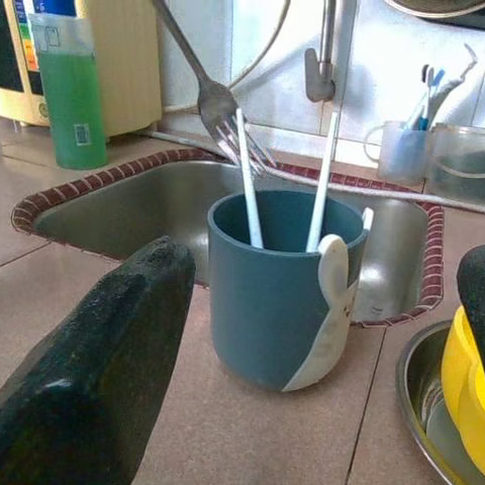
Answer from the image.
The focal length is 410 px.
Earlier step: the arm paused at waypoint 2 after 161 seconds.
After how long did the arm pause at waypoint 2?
161 seconds
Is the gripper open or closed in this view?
Open
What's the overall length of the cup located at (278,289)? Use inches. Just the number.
4.5
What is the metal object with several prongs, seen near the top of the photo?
A fork
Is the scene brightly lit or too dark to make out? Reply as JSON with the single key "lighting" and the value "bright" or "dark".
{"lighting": "bright"}
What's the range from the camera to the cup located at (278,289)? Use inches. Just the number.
7.3
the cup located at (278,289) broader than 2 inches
yes
